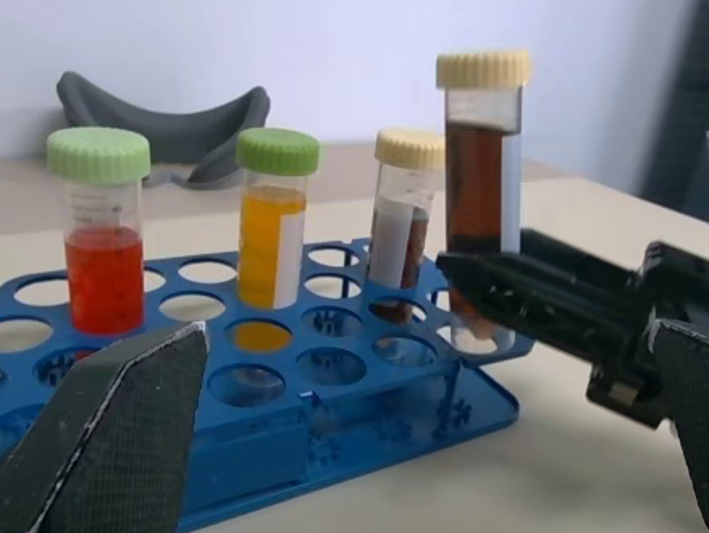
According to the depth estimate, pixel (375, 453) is 10.4 in from the camera.
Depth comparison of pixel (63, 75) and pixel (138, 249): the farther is pixel (63, 75).
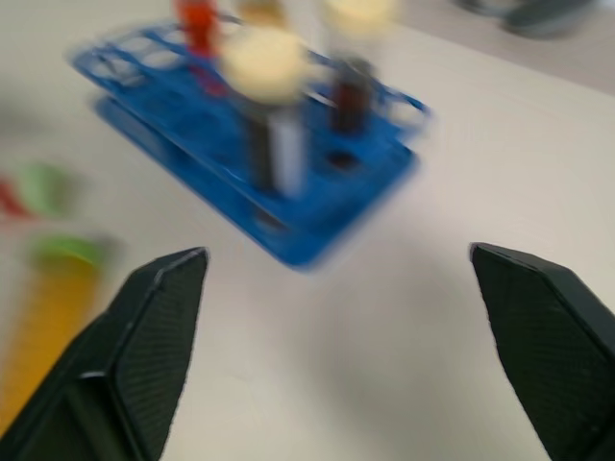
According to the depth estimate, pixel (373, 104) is 9.0 in from the camera.
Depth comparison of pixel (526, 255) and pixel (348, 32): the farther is pixel (348, 32).
